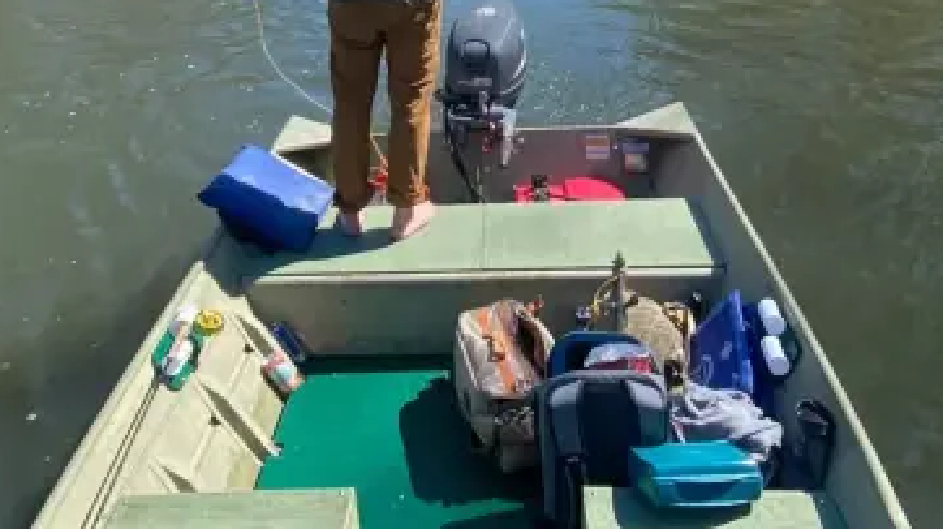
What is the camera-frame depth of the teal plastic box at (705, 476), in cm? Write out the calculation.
Opposite edges: (630, 478), (763, 474)
True span across the view ≈ 35.3 cm
Apparent span = √((763 - 630)² + (478 - 474)²) = 133 px
Focal length ≈ 1210 px
Distance = focal length × true span / apparent span = 1210 × 35.3 / 133 = 321.2 cm
